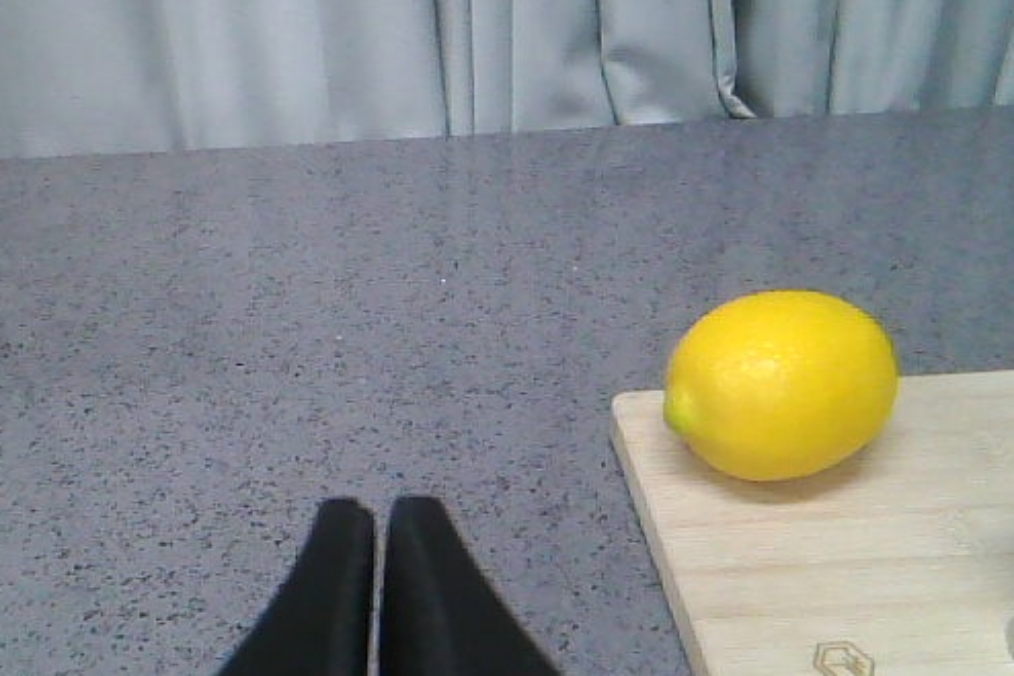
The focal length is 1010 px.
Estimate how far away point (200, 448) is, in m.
0.436
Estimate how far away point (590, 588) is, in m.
0.358
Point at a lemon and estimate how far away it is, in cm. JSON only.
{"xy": [781, 387], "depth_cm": 34.1}
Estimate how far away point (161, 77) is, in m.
0.708
